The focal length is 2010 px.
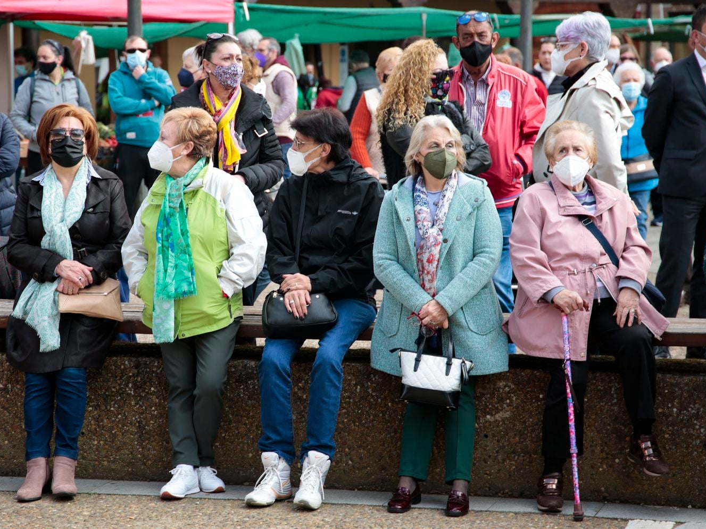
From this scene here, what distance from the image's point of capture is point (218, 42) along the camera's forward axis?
10.1 metres

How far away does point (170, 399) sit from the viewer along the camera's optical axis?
342 inches

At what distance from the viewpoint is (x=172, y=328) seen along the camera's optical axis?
8.41 m

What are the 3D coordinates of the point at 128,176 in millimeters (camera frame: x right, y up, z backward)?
(-1790, 704, -15990)

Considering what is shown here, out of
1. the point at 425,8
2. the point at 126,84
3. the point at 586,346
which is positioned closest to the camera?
the point at 586,346

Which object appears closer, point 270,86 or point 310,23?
point 270,86

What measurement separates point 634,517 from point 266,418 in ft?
5.16

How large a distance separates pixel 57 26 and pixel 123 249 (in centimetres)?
2349

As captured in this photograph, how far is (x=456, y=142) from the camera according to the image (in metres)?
8.54

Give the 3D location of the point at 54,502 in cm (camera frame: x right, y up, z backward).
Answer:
(-126, -100, -845)

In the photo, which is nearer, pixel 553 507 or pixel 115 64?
pixel 553 507

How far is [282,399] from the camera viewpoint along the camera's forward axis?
27.4 ft

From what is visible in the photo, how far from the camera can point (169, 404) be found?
8.67 meters

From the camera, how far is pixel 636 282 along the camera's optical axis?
7979 mm

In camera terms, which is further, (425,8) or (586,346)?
(425,8)

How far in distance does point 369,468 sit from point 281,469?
540 millimetres

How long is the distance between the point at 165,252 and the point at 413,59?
90.1 inches

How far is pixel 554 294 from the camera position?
26.0 feet

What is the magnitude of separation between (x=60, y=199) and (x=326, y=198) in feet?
3.87

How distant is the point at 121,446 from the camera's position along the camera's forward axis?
29.8 feet

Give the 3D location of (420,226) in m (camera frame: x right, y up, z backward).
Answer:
(0.28, 0.16, -8.42)

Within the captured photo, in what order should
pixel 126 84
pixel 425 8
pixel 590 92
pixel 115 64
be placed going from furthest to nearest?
pixel 115 64 → pixel 425 8 → pixel 126 84 → pixel 590 92

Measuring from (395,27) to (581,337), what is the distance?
25.2m
